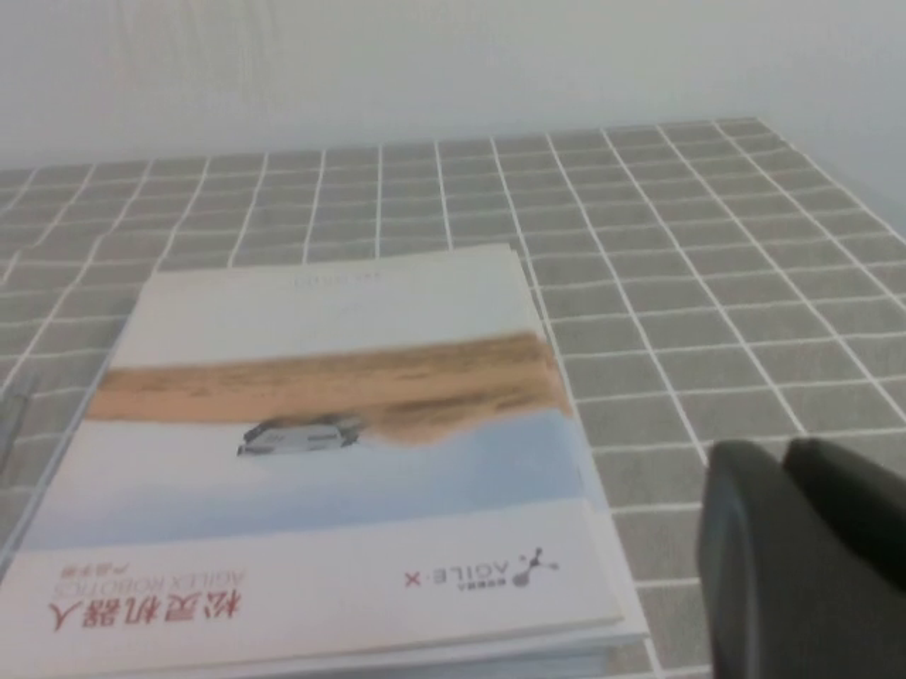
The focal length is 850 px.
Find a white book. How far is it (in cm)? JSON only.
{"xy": [319, 474], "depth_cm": 34.8}
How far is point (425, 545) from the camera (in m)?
0.310
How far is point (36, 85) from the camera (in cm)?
70.7
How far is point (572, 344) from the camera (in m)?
0.457
